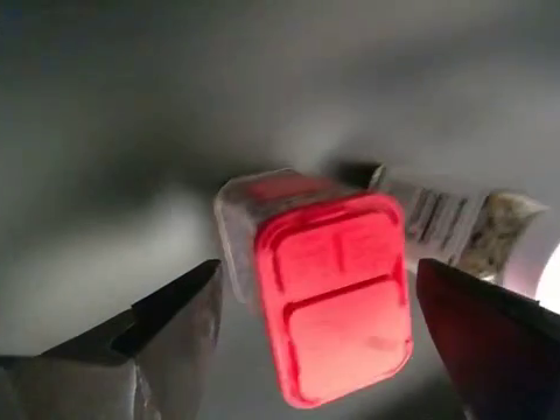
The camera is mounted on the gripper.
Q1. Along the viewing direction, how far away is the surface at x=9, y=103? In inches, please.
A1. 6.0 inches.

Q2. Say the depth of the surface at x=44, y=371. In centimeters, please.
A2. 4.2 centimeters.

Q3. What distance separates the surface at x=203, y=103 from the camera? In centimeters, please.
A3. 17.8 centimeters.

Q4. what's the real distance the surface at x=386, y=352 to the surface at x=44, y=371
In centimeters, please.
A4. 11.8 centimeters.

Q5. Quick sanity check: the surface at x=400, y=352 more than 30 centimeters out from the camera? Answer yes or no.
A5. No.

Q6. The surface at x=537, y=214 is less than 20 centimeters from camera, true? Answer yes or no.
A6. Yes.

